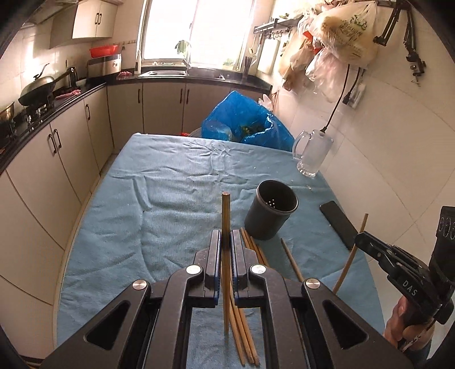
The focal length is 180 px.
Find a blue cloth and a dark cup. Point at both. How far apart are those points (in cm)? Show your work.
Blue cloth: at (153, 212), depth ~ 34.3 cm
Dark cup: at (275, 201), depth ~ 35.0 cm
Difference across the image ~ 25.4 cm
Depth difference = 35.0 - 34.3 = 0.7 cm
Straight-line distance = sqrt(difference across the image**2 + depth difference**2) = sqrt(25.4**2 + 0.7**2) = 25.4 cm
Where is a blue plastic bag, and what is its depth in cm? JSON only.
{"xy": [252, 123], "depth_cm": 85.6}
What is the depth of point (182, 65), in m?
1.473
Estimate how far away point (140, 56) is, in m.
1.212
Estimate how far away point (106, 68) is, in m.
0.910
